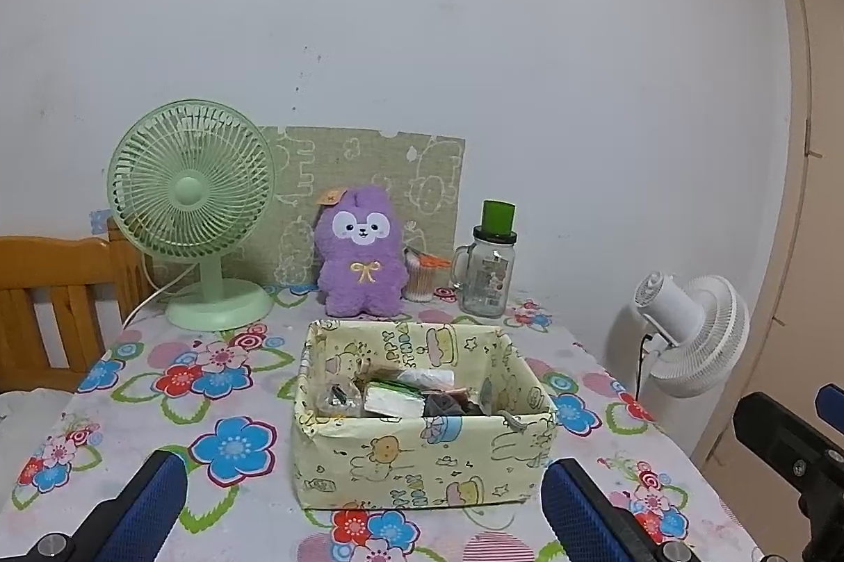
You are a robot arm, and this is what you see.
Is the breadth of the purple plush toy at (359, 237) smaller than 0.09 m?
No
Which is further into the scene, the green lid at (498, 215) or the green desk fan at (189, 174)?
The green lid
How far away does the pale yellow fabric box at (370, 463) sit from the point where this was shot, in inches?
About 11.4 in
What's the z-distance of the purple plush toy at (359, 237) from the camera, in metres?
About 0.648 m
